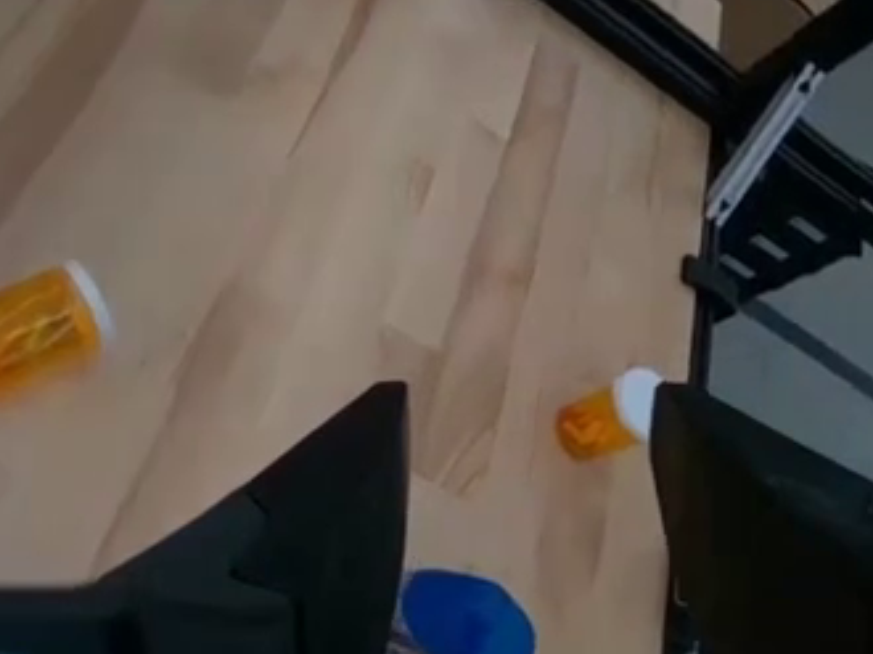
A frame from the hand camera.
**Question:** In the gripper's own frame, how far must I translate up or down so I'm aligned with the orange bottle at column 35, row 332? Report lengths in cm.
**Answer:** down 9.6 centimeters

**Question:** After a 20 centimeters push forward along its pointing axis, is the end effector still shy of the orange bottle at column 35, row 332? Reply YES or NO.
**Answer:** YES

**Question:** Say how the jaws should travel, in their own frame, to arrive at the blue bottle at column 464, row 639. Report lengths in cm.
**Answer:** left 0.9 centimeters / down 22.0 centimeters / forward 20.0 centimeters

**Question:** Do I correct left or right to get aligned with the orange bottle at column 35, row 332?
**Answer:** left

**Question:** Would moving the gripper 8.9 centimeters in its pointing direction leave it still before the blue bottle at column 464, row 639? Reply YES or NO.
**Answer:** YES

